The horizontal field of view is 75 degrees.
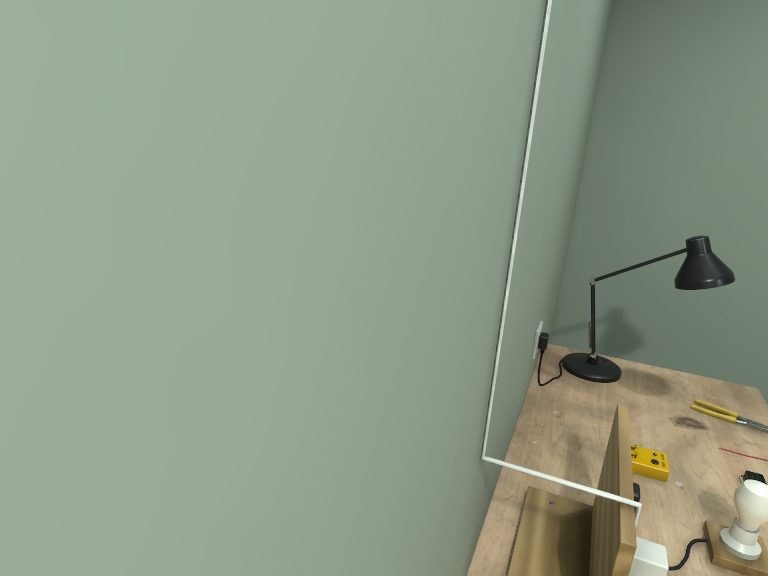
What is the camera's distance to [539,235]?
0.943m

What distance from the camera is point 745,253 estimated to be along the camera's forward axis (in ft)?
6.824

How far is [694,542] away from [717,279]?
65.4 cm

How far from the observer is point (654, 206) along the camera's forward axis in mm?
2166

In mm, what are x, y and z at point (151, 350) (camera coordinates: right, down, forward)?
(-55, 15, 118)

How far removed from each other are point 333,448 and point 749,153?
2.370 m

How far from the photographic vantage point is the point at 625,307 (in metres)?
2.326

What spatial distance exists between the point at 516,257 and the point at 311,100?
573 millimetres

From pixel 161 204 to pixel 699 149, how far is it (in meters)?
2.414

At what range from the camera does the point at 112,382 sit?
0.109 m

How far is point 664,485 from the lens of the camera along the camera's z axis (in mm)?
1043

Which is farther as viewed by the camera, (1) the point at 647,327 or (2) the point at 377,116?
(1) the point at 647,327

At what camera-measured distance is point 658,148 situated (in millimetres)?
2102

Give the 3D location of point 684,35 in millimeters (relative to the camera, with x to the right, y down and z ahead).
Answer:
(1179, -990, 1964)

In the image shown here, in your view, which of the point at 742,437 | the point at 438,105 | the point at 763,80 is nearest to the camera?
the point at 438,105

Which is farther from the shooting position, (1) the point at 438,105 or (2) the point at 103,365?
(1) the point at 438,105

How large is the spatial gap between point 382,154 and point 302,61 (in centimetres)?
7.1

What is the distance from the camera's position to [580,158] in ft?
6.161

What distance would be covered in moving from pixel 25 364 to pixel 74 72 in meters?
0.053

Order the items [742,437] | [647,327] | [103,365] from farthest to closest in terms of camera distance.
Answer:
[647,327] > [742,437] > [103,365]

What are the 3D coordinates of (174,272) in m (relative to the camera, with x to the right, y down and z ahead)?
(-0.050, -0.004, 0.120)

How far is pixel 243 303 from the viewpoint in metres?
0.147

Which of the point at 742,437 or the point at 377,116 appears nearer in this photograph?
the point at 377,116
